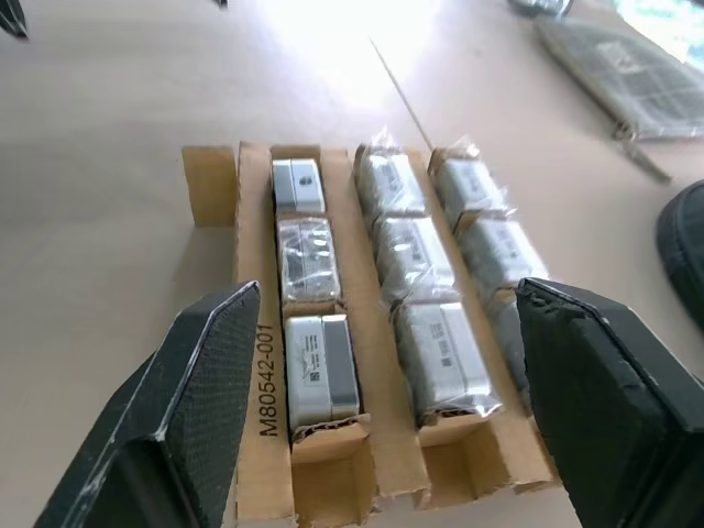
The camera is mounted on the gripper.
- Estimate the distance from the camera to the surface at (309, 37). Give it in mm. Return JSON.
- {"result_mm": 409}
- Taking depth into account, what's the distance between the surface at (619, 140) and the surface at (518, 420) (mm)? Return JSON.
- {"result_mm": 305}
- What's nearer the camera in this picture, the surface at (609, 96) or the surface at (567, 470)? Return JSON.
- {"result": "surface at (567, 470)"}
